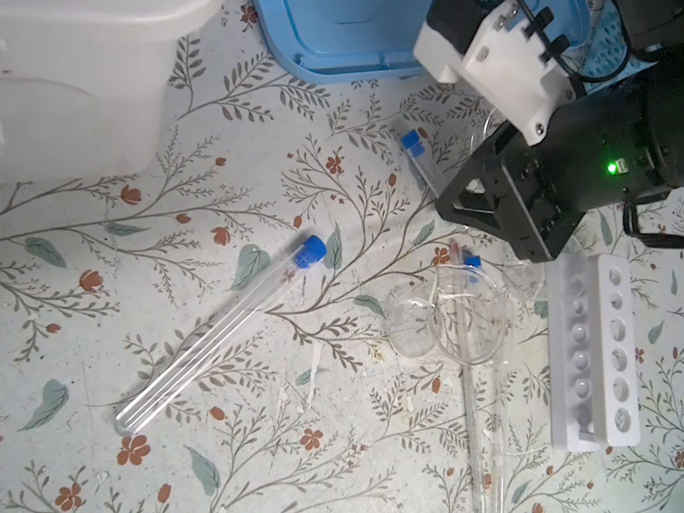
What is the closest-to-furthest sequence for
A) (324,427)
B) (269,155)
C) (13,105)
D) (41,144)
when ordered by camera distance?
(13,105), (41,144), (324,427), (269,155)

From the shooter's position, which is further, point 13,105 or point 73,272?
point 73,272

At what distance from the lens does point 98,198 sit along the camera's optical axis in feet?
0.900

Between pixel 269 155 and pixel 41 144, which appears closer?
pixel 41 144

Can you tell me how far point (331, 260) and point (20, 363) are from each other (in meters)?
0.188

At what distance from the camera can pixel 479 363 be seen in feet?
1.110

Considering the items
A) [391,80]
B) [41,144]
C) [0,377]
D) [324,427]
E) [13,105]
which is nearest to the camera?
[13,105]

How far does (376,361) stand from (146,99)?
20.6 centimetres

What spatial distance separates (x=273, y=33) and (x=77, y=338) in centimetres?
22.3

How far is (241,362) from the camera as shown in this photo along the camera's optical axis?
0.922ft

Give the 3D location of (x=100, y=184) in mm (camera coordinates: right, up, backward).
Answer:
(-142, 38, -277)

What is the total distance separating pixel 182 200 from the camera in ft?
0.955

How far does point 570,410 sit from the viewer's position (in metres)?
0.347

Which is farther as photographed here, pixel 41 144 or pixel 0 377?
pixel 0 377

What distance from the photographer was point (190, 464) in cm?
25.8

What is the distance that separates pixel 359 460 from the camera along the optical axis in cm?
29.3

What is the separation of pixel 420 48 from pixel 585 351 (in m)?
0.251

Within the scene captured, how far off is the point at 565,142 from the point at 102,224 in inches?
10.43

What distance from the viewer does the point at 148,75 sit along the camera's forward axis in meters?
0.179

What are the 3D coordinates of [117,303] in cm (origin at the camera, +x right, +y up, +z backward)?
(-13.0, -2.7, -26.5)

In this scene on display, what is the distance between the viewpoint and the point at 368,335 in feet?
1.034

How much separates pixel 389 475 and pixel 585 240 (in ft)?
0.907

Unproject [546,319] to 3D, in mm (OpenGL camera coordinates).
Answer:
(180, -53, -376)
